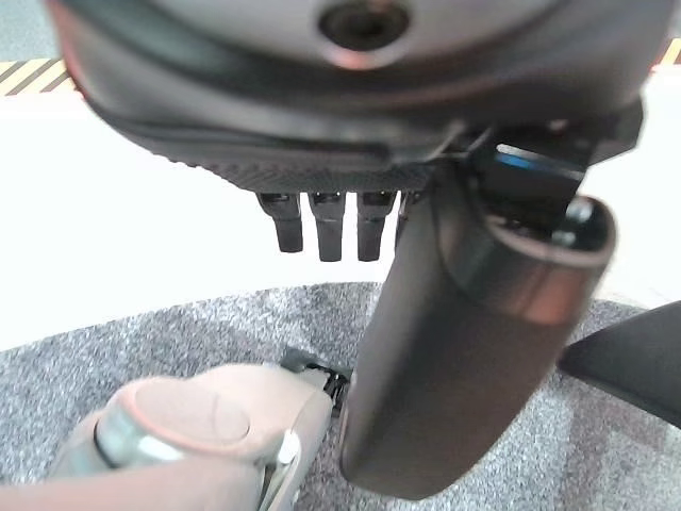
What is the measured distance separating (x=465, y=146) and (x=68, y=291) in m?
0.558

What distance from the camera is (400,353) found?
0.062 meters

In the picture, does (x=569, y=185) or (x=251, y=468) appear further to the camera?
(x=251, y=468)

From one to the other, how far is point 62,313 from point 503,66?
0.569m

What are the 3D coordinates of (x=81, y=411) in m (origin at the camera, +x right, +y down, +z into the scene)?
(-0.347, 0.182, 0.408)

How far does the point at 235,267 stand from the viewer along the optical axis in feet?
1.535

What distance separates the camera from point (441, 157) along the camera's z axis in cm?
6.2

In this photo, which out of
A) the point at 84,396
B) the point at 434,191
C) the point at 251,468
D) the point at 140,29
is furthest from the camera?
the point at 84,396

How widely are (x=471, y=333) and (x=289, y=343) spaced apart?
425mm

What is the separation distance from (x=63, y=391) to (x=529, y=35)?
1.878 ft

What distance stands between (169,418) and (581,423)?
54.9cm

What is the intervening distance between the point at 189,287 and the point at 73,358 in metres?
0.164

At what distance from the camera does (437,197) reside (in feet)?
0.201

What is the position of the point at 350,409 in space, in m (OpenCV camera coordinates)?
(-0.001, 0.037, 0.085)

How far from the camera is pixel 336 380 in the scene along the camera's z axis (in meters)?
0.407

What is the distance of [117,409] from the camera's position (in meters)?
0.155

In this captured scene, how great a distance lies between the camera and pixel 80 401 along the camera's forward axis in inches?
16.14

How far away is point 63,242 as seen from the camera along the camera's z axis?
448 mm

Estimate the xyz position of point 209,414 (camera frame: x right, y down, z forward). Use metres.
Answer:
(-0.079, 0.079, 0.175)

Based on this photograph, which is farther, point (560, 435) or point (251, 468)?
point (560, 435)

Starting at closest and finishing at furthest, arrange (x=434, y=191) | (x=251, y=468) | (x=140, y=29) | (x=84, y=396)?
(x=140, y=29) < (x=434, y=191) < (x=251, y=468) < (x=84, y=396)

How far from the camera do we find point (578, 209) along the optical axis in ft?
0.198

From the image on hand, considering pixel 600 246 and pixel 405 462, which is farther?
pixel 405 462
